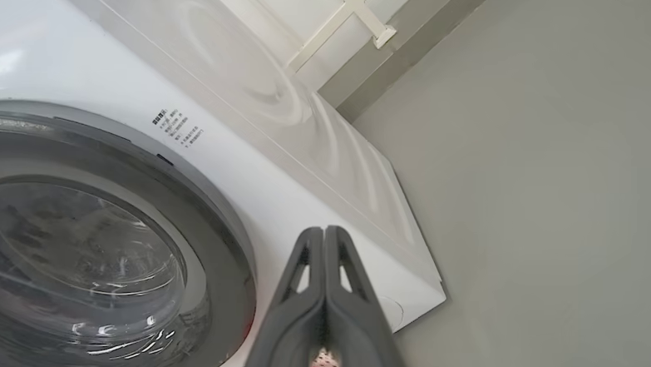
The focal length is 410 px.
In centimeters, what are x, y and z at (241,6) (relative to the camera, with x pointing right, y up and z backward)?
(-26.4, 55.2, -130.4)

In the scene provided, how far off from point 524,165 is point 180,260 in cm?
56.5

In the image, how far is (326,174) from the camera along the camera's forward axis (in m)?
0.573

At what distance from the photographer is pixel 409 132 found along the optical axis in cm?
104.6

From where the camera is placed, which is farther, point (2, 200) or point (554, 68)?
point (554, 68)

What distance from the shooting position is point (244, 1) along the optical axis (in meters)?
1.309

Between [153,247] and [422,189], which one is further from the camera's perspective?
[422,189]

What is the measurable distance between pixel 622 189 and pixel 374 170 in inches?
15.57

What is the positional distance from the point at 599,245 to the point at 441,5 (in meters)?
0.875

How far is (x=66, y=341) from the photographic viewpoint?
1.930 feet

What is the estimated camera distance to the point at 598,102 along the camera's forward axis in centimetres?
66.2

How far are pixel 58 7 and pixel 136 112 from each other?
0.109 meters

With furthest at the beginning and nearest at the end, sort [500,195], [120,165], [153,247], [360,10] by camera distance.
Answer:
1. [360,10]
2. [500,195]
3. [153,247]
4. [120,165]

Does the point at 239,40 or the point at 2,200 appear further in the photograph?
the point at 239,40

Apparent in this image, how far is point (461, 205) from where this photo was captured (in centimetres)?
75.3

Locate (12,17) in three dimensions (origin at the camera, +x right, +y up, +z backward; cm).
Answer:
(-27.7, 14.7, -35.5)

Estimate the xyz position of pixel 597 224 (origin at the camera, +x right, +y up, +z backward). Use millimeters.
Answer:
(353, -54, -538)

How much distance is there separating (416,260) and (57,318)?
55.3 cm

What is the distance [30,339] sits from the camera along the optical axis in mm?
565

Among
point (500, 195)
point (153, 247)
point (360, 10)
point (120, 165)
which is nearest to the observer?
point (120, 165)

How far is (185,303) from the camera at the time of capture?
0.547 meters

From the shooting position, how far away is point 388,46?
127.9cm

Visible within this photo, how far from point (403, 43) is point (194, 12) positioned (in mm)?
777
